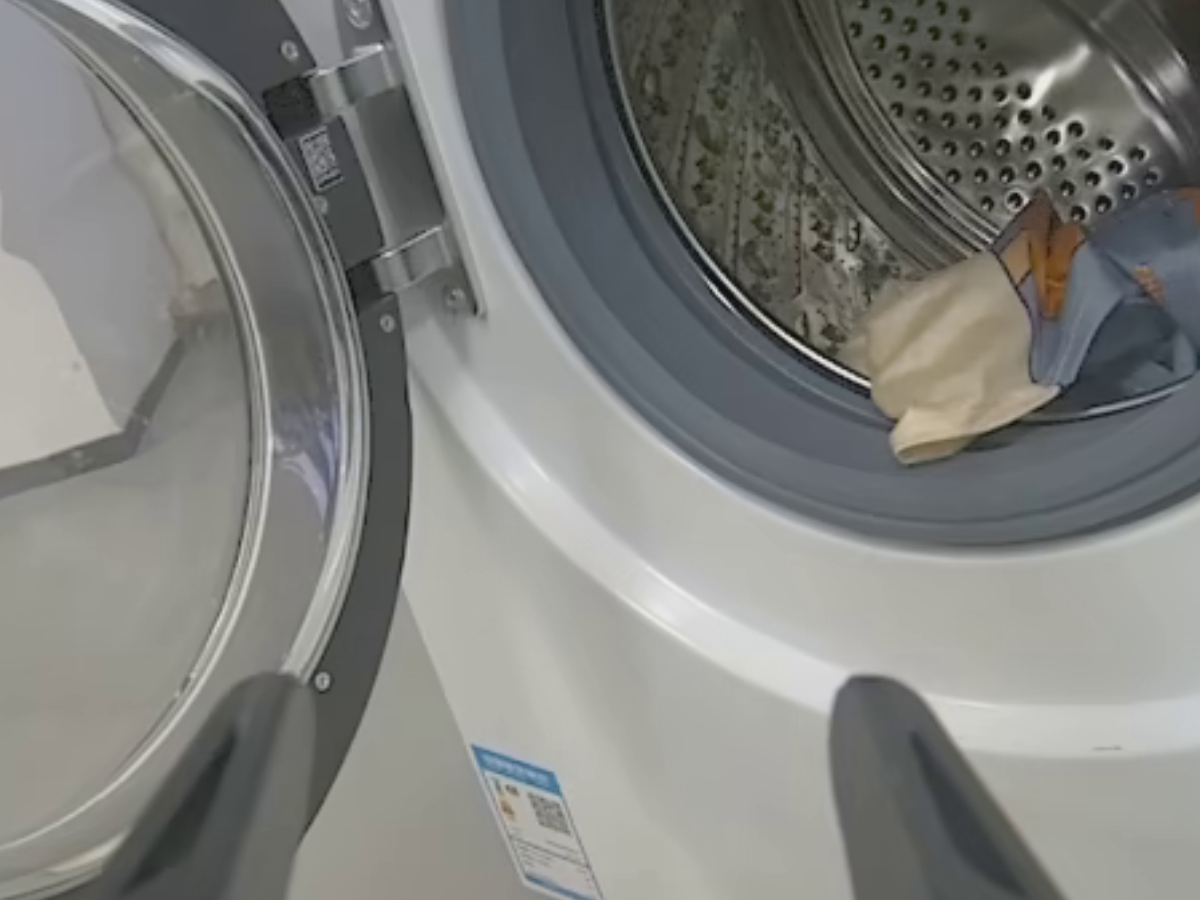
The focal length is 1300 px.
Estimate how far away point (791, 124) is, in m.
0.63
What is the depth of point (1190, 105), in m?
0.60
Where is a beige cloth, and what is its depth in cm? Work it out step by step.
Pixel: (952, 320)
Endpoints: (872, 387), (1030, 328)
Size in pixels = √((1030 − 872)² + (387 − 328)²) = 169 px
Real size ≈ 6.3 cm
Distance = focal length × real size / size in pixels = 1300 × 6.3 / 169 = 48.5 cm
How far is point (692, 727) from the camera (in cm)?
56.4
